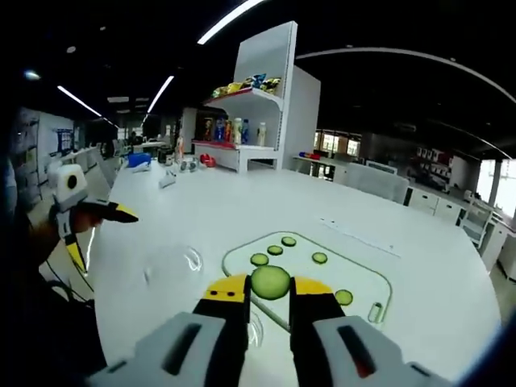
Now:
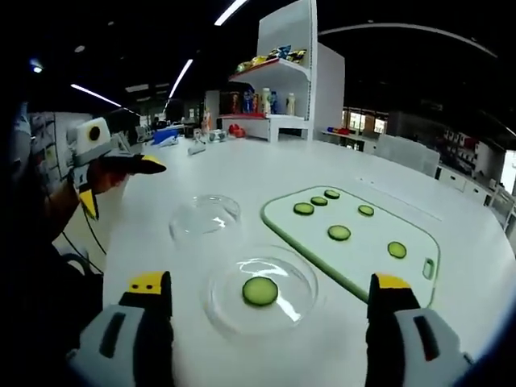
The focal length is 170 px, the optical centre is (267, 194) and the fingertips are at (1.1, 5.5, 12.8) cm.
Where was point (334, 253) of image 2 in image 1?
[282, 304]
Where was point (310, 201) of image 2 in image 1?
[266, 251]
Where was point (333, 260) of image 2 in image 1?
[280, 310]
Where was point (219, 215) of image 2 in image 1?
[184, 268]
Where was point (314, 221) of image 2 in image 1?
[268, 272]
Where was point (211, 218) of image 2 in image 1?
[177, 271]
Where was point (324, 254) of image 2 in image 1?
[273, 304]
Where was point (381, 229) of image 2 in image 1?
[332, 277]
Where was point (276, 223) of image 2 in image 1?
[233, 276]
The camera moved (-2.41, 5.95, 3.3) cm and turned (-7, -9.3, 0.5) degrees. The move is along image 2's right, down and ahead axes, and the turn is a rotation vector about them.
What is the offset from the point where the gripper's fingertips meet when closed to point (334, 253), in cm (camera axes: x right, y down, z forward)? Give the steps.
Same point in image 1: (282, 304)
Lens distortion: too large to triangulate
Estimated depth ≈ 18.4 cm
Right of the camera ≈ 8.0 cm
Down from the camera ≈ 7.1 cm
Offset = (right, down, depth) − fingertips = (8.0, 7.1, 18.4) − (1.1, 5.5, 12.8) = (6.9, 1.6, 5.6) cm
Between the fingers? no
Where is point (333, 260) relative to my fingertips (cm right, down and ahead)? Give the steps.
Same point in image 1: (280, 310)
Lens distortion: too large to triangulate
Estimated depth ≈ 17.5 cm
Right of the camera ≈ 7.5 cm
Down from the camera ≈ 7.6 cm
Offset = (right, down, depth) − fingertips = (7.5, 7.6, 17.5) − (1.1, 5.5, 12.8) = (6.4, 2.1, 4.7) cm
Between the fingers? no
